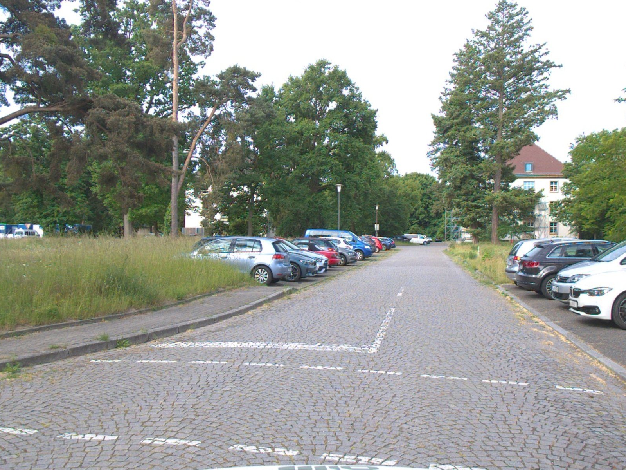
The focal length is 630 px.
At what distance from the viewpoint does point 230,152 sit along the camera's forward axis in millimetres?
68055

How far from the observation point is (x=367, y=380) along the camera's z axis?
696cm

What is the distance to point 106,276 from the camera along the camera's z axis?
11.9m

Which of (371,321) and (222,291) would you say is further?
(222,291)

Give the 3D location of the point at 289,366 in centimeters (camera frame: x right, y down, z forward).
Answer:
(-29, 152, 767)

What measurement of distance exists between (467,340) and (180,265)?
789cm

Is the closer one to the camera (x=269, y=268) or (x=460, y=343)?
(x=460, y=343)

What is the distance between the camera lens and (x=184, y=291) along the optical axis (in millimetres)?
13886

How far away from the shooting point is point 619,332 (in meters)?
10.8

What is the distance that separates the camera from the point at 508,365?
801 cm

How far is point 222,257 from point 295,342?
29.2 ft

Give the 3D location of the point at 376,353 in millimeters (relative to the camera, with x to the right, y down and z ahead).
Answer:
(860, 1526, 8608)

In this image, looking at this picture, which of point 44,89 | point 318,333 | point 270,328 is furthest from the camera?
point 44,89

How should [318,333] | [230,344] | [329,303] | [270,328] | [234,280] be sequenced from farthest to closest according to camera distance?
1. [234,280]
2. [329,303]
3. [270,328]
4. [318,333]
5. [230,344]

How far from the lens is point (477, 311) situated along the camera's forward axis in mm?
13628

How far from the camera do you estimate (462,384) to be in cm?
683

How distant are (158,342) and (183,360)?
1794 mm

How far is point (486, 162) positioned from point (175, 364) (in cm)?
7490

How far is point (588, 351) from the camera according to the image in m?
9.46

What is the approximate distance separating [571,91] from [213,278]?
7417cm

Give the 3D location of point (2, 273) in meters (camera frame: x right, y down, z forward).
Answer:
(-5.32, 0.63, 10.66)

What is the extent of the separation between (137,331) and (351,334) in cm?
343
